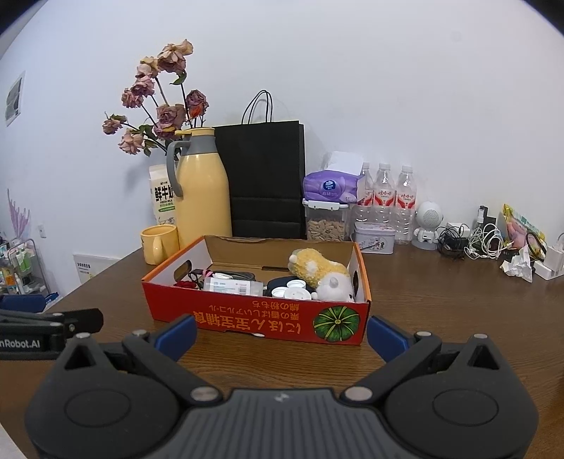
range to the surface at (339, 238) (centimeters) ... 64.1
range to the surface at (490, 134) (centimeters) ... 55.1
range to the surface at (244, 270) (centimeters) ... 55.2
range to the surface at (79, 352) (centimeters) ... 6.3
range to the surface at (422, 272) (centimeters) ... 53.1
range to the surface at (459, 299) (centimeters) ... 41.5
